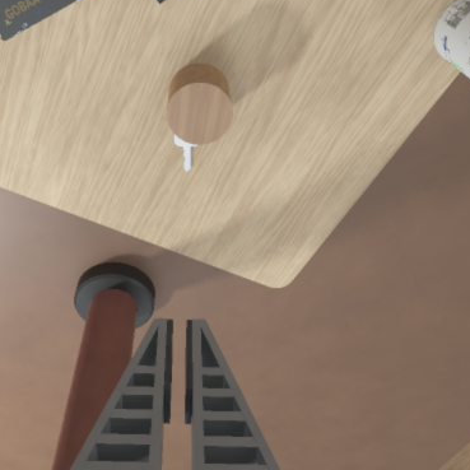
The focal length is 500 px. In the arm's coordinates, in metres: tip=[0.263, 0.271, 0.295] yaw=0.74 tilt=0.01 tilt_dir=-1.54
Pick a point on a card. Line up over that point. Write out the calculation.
Card: pixel (23, 1)
Going straight down, the gripper lands at: (187, 39)
Error right in the image ≈ -0.130 m
Error up in the image ≈ 0.025 m
Image right, in the arm's axes = (cos(yaw), sin(yaw)) = (cos(0.74), sin(0.74)) = (0.738, 0.674)
Image up, in the arm's axes = (-sin(yaw), cos(yaw)) = (-0.674, 0.738)
Move = error right * image right + error up * image up = -0.130 * (0.738, 0.674) + 0.025 * (-0.674, 0.738) = (-0.113, -0.069) m
New position = tip + move = (0.263, 0.271) + (-0.113, -0.069) = (0.150, 0.202) m
Length of the move = sqrt((-0.113)^2 + (-0.069)^2) = 0.132 m
Lined up before the move (within 0.02 m)? 0.132 >= 0.02, so no
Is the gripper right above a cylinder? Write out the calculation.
Cylinder: pixel (199, 105)
Going straight down, the gripper lands at: (187, 39)
Error right in the image ≈ 0.009 m
Error up in the image ≈ -0.037 m
Image right, in the arm's axes = (cos(yaw), sin(yaw)) = (cos(0.74), sin(0.74)) = (0.738, 0.674)
Image up, in the arm's axes = (-sin(yaw), cos(yaw)) = (-0.674, 0.738)
Move = error right * image right + error up * image up = 0.009 * (0.738, 0.674) + (-0.037) * (-0.674, 0.738) = (0.032, -0.021) m
New position = tip + move = (0.263, 0.271) + (0.032, -0.021) = (0.295, 0.250) m
Length of the move = sqrt(0.032^2 + (-0.021)^2) = 0.038 m
Lined up (within 0.02 m)? 0.038 >= 0.02, so no
